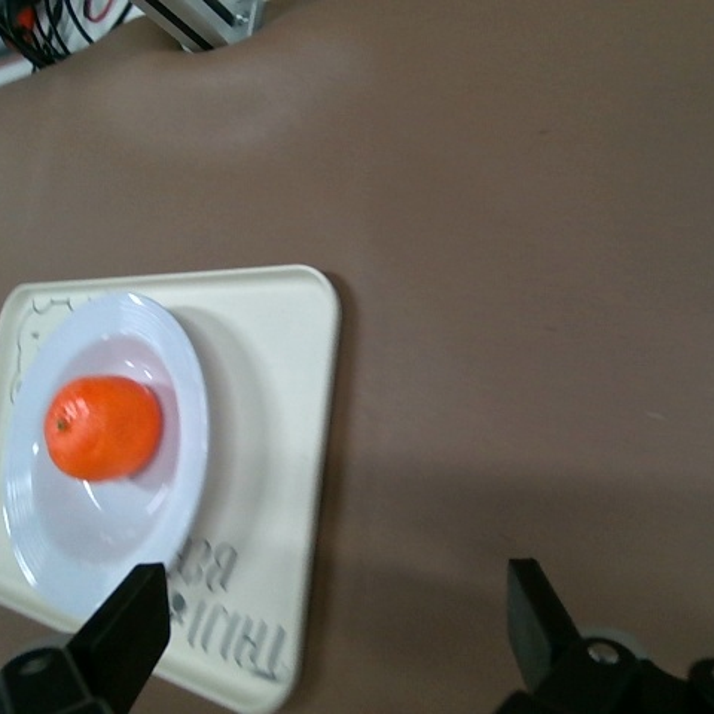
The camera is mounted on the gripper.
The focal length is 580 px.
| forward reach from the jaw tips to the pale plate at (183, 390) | 0.229m |
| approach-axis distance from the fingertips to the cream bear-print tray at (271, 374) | 0.212m |
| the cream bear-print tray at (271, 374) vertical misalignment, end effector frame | 0.026m up |
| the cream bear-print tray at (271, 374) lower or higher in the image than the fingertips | higher |
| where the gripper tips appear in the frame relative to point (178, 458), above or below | below |
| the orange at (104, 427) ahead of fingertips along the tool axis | 0.204m |
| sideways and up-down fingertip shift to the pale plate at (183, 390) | 0.118m to the left, then 0.012m up |
